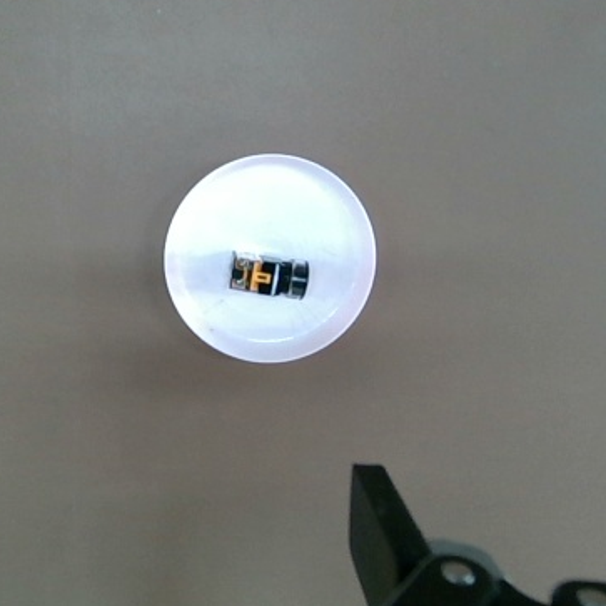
Forward gap along the approach axis between gripper tips and the white plate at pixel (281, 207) in centimeters? Still 41.9 centimetres.
In the robot's wrist image, does the tool tip move up or down to aim at the white plate? Move the hand up.
In this picture, the white plate is left of the gripper or right? Right, judging by the image.
